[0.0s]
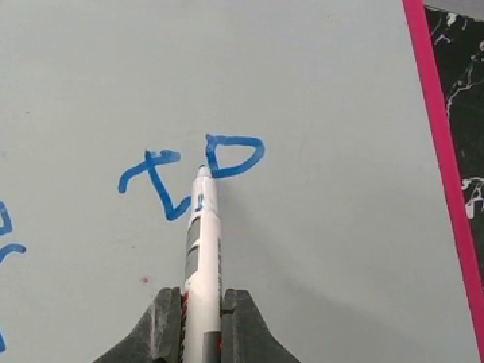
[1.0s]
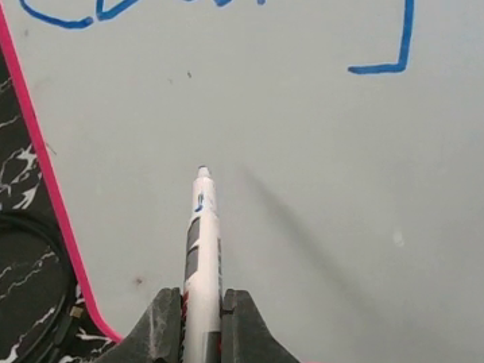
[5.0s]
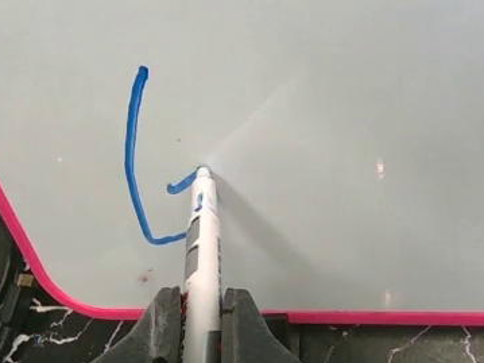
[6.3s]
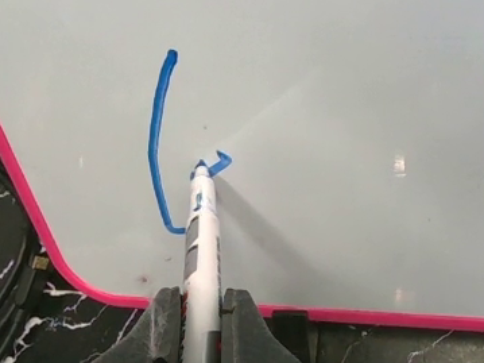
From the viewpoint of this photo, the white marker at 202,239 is 15.7 cm away.
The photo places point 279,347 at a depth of 9.9 cm.
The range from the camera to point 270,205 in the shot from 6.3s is 19.7 cm.
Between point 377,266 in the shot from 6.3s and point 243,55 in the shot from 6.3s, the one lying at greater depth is point 377,266 in the shot from 6.3s.
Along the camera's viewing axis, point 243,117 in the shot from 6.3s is 18.1 cm out.
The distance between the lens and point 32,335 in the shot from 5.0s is 28.1 cm.
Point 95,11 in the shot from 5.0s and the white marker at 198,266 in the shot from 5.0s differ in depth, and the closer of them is the white marker at 198,266 in the shot from 5.0s.
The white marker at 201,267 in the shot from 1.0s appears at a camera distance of 14.8 cm.
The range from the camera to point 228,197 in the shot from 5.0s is 20.1 cm.
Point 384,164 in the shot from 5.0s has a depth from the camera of 18.0 cm.
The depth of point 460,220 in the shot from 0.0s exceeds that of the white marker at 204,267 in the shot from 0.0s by 6.1 cm.
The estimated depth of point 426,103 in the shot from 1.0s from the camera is 20.8 cm.
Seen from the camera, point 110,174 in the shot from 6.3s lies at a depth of 20.7 cm.
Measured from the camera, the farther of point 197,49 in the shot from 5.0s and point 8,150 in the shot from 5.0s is point 8,150 in the shot from 5.0s.
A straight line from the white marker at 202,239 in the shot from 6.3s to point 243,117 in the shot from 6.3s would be 4.4 cm long.
